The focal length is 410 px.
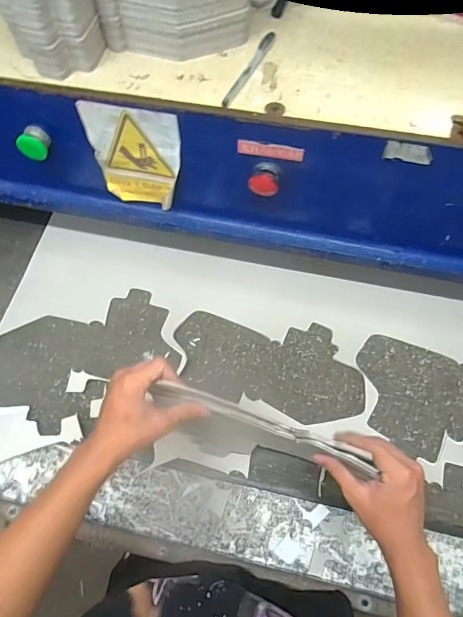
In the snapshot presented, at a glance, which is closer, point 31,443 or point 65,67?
point 65,67

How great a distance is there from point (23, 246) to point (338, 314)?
0.589m

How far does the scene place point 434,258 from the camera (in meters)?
0.592

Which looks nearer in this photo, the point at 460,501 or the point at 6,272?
the point at 460,501

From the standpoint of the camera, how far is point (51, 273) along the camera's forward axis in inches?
29.04

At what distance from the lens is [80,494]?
40.6 cm

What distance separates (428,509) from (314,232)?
0.431 meters

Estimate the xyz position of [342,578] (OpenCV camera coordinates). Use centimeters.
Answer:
(15.3, 37.3, 56.4)

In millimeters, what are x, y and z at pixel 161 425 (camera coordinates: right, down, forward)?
(-78, 129, 451)

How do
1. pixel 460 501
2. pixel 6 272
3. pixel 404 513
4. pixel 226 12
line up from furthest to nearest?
pixel 6 272
pixel 460 501
pixel 226 12
pixel 404 513

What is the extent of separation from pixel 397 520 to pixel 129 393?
30.4 centimetres

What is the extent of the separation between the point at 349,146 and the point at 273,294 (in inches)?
12.07

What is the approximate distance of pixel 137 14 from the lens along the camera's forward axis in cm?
48.7

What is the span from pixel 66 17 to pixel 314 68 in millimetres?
295

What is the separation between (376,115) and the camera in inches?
18.69

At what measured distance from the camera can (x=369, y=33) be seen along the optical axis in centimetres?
54.0

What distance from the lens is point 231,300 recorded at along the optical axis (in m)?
0.716

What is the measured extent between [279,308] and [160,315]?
0.205 m

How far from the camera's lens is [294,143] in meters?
0.479

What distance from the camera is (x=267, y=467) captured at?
602 mm

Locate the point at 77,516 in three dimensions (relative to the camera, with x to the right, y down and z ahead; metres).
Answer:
(-0.152, 0.206, 0.403)

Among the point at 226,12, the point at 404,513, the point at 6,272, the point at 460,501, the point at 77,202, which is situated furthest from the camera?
the point at 6,272

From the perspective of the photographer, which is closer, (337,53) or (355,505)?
(355,505)
